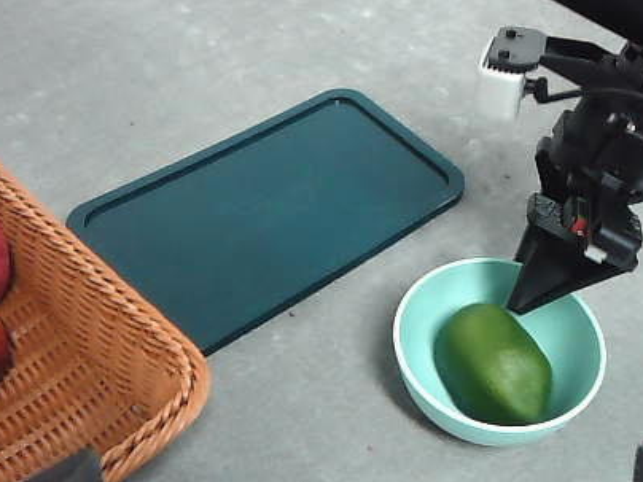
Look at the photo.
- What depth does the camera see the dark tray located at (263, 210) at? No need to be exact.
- The dark tray located at (263, 210) sits about 54 cm away.
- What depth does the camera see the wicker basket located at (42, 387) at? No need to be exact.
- The wicker basket located at (42, 387) sits about 43 cm away.
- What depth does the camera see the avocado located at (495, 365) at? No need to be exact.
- The avocado located at (495, 365) sits about 40 cm away.
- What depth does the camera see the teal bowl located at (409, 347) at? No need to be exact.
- The teal bowl located at (409, 347) sits about 43 cm away.
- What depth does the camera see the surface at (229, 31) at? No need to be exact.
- The surface at (229, 31) sits about 70 cm away.
